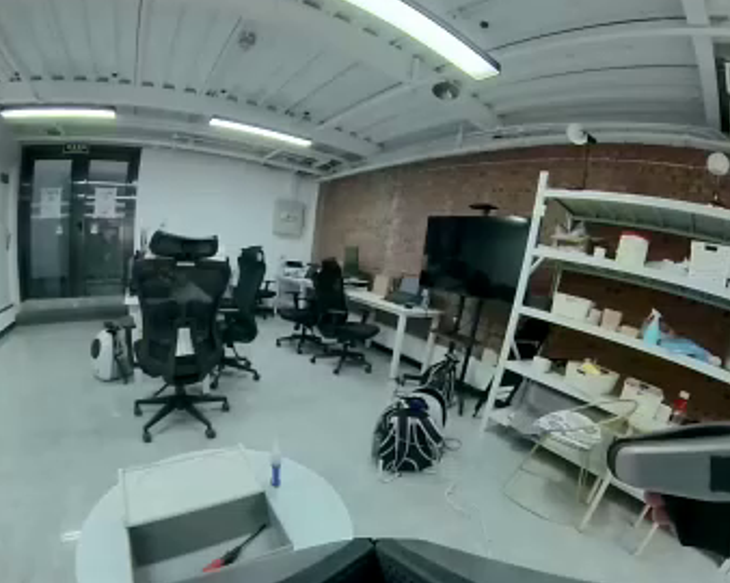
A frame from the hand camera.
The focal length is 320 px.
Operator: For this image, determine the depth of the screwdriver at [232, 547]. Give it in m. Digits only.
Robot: 0.41
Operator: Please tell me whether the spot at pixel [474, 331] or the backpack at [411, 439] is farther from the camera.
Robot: spot at pixel [474, 331]
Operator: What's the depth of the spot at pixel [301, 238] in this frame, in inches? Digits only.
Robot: 238
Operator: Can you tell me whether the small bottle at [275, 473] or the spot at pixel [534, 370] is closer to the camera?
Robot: small bottle at [275, 473]
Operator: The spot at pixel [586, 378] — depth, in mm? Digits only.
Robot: 1709
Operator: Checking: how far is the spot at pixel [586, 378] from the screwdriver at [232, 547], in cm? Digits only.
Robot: 204
